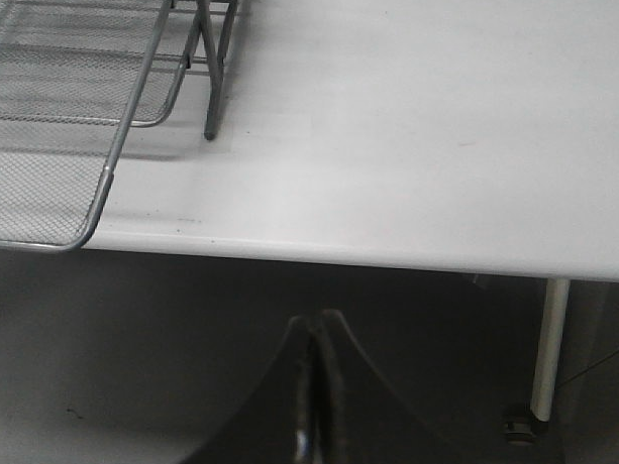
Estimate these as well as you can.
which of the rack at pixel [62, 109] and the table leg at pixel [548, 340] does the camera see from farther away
table leg
